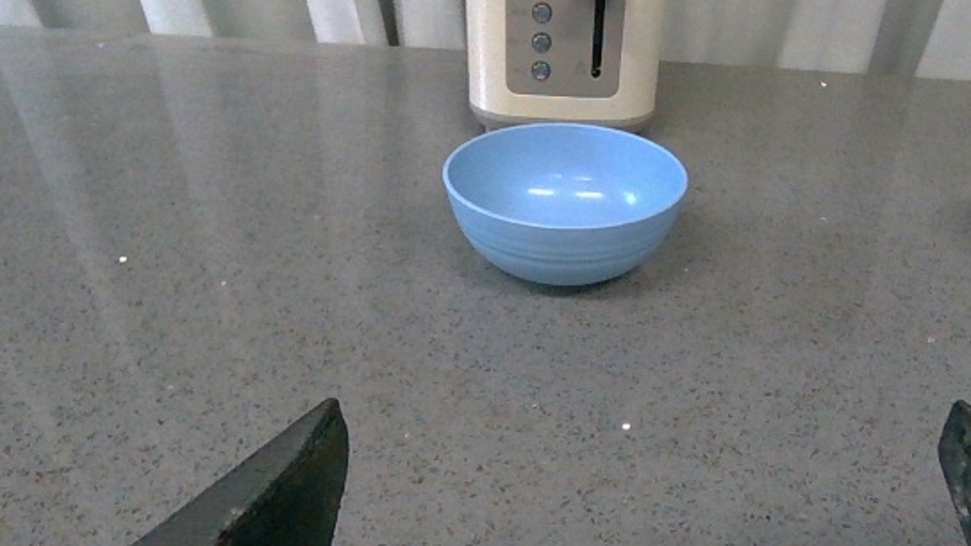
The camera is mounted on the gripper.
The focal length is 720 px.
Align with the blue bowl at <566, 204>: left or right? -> left
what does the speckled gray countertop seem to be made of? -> it looks like polished stone, maybe granite or quartz.
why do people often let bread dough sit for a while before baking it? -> resting gives the yeast time to make gas, so the dough rises and the bread turns out lighter.
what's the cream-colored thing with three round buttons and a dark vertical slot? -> it looks like a toaster
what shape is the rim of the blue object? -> round
